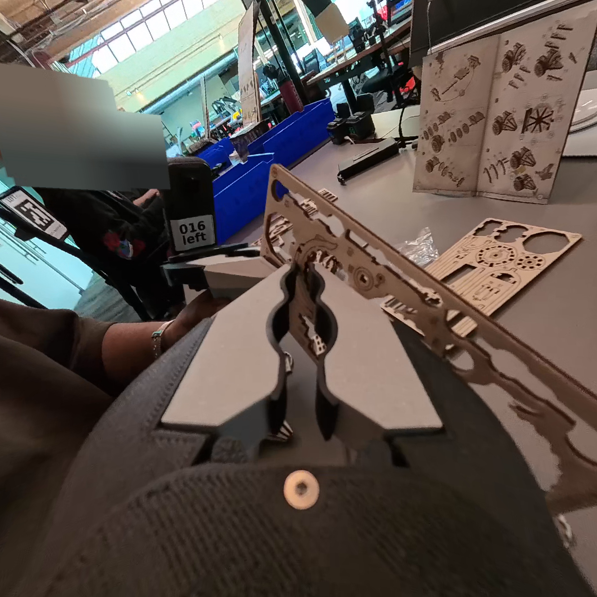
Query: What's the straight distance from the spot at pixel 413,269 over to the spot at pixel 278,445 in inches?
Result: About 9 in.
Query: If you measured straight from the spot at pixel 357,587 to the spot at pixel 127,316 with a ruler, what would you get in inches?
Result: About 136 in.
Query: Camera distance of the spot at pixel 301,460 in inches?
Result: About 10 in.
Query: What's nearer the camera in this picture, the spot at pixel 413,269 or the spot at pixel 278,445?
Result: The spot at pixel 413,269.
Query: In this picture, how far from the camera is the spot at pixel 265,65 in inches?
Result: About 158 in.
Query: which one closer to camera, the spot at pixel 494,132 or the spot at pixel 127,316?
Result: The spot at pixel 494,132.
